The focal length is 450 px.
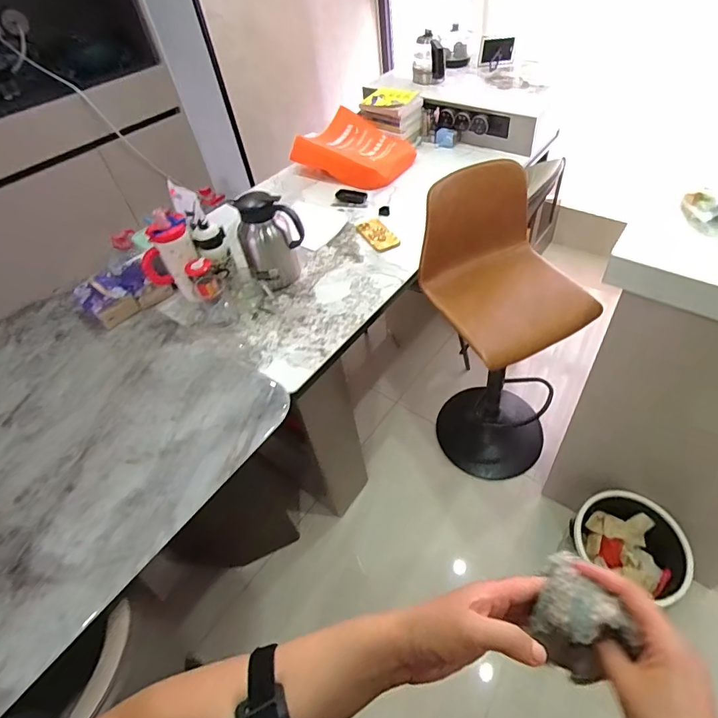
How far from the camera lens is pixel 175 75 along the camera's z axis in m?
2.075

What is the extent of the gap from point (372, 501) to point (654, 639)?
4.351 feet

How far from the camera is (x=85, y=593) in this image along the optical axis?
2.553ft

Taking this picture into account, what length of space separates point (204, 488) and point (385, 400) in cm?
111.1

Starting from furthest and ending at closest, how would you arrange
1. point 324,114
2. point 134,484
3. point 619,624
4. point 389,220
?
point 324,114, point 389,220, point 134,484, point 619,624

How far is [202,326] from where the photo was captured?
1.189m

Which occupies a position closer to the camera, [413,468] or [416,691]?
[416,691]

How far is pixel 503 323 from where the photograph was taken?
1175mm

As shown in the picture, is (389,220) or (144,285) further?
(389,220)

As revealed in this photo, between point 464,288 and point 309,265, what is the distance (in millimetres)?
464

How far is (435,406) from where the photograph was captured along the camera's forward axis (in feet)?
6.189

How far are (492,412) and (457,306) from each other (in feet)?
1.844

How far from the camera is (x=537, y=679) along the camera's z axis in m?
1.243

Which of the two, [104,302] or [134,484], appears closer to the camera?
[134,484]

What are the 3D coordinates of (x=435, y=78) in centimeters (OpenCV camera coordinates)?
(33.0, -121.4, 180.9)

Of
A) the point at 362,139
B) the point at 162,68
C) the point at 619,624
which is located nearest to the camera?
the point at 619,624

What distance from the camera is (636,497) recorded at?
4.159 ft

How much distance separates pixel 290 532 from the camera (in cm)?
150.9

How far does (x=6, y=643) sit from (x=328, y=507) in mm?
944

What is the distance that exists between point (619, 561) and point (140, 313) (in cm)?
148.1

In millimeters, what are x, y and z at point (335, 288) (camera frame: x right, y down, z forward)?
(-62, -200, 1241)

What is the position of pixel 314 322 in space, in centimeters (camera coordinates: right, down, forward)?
(-11.1, -9.8, 116.0)

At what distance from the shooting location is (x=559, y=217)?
2.373m
